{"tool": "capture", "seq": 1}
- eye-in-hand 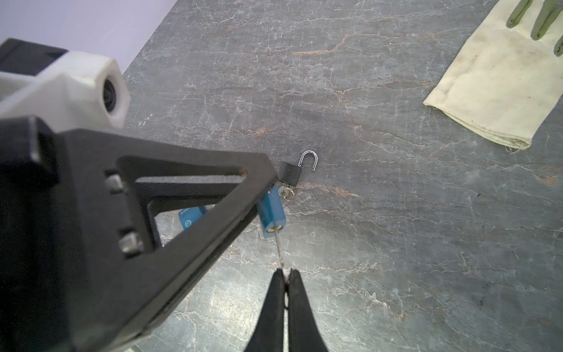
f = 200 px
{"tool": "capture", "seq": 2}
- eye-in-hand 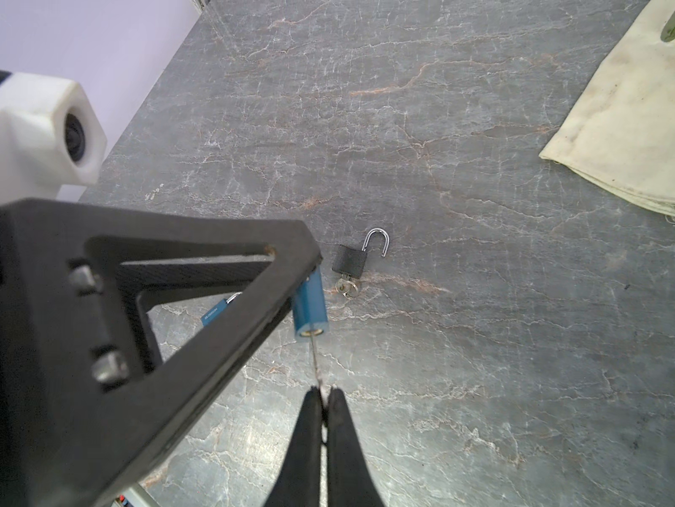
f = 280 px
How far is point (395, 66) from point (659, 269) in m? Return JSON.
{"result_m": 0.352}
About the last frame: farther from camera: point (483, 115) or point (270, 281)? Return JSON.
{"result": "point (483, 115)"}
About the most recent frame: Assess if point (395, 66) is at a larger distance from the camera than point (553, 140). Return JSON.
{"result": true}
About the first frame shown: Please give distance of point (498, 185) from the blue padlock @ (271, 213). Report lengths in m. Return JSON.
{"result_m": 0.310}
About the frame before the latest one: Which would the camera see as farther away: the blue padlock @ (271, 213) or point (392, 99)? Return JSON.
{"result": "point (392, 99)"}
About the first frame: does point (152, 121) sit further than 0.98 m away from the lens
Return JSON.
{"result": false}
